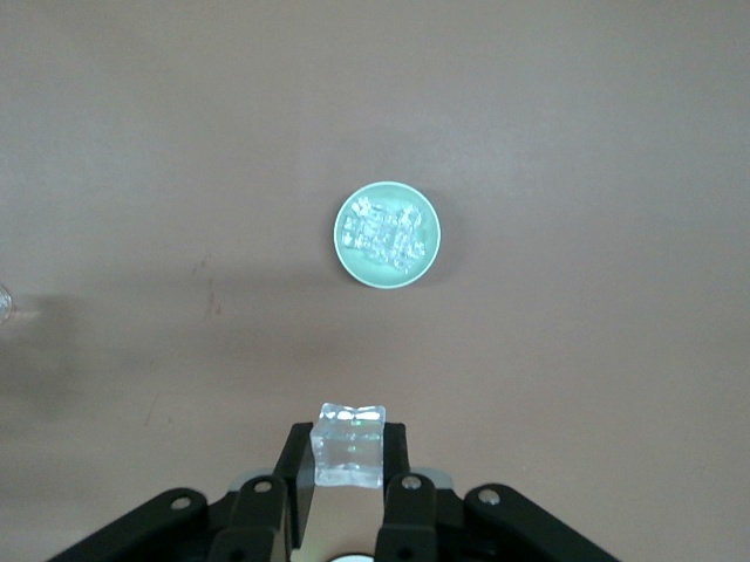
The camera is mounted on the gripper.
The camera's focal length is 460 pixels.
Could you tell me the width of the pale green bowl at x=389, y=193?
=> 5.3 in
Which object lies further away from the lens, the ice at x=347, y=433 or the pale green bowl at x=389, y=193?
=> the pale green bowl
